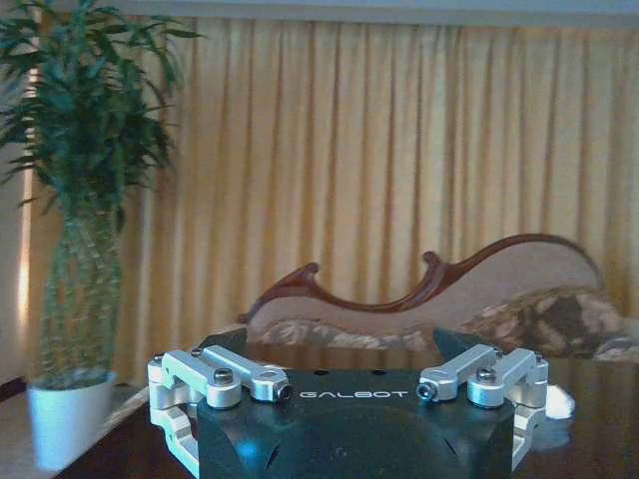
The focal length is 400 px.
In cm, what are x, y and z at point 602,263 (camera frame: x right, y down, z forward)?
(168.8, 11.6, 233.9)

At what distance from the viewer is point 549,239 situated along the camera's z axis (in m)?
1.824

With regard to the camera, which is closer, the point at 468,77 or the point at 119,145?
the point at 119,145

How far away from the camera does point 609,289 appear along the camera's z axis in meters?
2.352

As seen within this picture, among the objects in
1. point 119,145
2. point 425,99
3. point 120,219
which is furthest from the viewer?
point 425,99

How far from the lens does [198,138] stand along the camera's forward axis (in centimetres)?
240.8

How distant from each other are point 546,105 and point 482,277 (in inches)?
52.10

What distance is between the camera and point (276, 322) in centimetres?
161.6

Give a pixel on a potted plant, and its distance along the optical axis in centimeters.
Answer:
[82,229], 170.9 centimeters

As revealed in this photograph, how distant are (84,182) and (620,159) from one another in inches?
115.59

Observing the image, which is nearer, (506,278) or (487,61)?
(506,278)

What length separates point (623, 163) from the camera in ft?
7.767

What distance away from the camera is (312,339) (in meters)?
1.560

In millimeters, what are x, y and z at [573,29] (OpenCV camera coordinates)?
(1546, -1318, 2388)

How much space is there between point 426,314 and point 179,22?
2.105 m

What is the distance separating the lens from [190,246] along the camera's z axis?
2.406 metres

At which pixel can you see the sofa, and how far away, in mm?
(448, 309), 1790 mm

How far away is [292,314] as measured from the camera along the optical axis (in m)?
1.763

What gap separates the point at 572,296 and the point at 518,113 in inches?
52.37
